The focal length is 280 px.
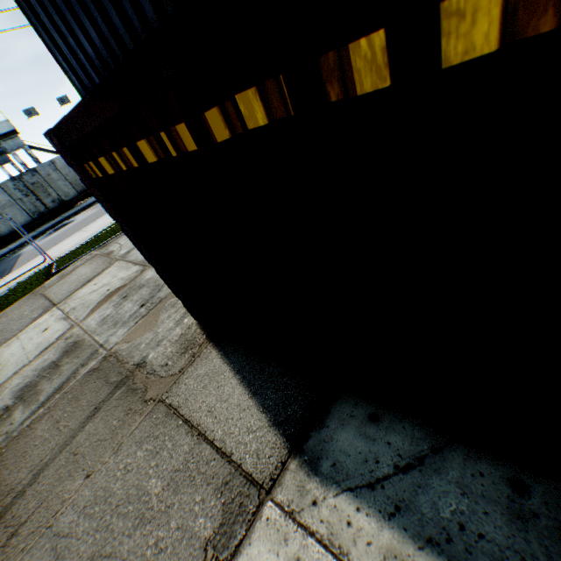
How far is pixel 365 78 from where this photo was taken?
1005 millimetres

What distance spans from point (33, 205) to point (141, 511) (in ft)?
84.9

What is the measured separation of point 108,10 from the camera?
299 cm

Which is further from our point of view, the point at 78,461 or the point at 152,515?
the point at 78,461

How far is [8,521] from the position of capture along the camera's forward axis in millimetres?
3119

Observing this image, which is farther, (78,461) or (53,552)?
(78,461)

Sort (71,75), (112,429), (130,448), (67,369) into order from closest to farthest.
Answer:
(130,448)
(112,429)
(71,75)
(67,369)

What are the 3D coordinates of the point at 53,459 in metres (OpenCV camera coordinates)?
(-2.87, 2.27, 3.55)

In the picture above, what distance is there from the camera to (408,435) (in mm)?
2344

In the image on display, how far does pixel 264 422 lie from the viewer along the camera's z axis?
2.90 meters

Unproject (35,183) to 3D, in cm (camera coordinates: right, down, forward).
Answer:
(-1799, -711, 2059)

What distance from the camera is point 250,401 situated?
10.3 ft

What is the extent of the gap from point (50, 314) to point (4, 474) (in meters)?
4.62

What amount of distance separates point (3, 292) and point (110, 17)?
1199 cm

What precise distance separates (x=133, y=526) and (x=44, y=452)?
2.08m

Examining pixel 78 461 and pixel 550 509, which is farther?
pixel 78 461

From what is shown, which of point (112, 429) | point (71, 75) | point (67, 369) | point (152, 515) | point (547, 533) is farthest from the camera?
point (67, 369)

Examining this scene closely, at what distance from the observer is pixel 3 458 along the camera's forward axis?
3908 mm

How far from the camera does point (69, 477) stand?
3266 mm

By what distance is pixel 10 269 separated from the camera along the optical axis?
14.3 meters

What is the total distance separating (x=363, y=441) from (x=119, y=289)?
649 centimetres

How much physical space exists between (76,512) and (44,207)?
2535 cm

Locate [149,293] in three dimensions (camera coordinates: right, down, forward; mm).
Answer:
(-2843, 276, 6086)
